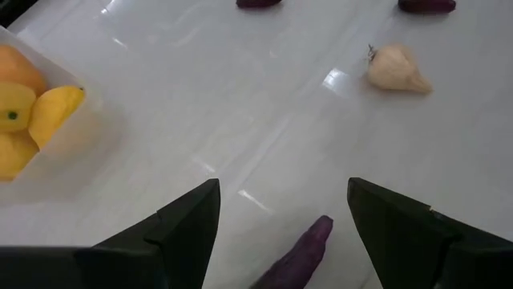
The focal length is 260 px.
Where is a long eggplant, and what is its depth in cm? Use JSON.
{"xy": [298, 256], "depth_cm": 21.1}
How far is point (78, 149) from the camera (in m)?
0.264
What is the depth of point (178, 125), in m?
0.279
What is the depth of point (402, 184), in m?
0.245
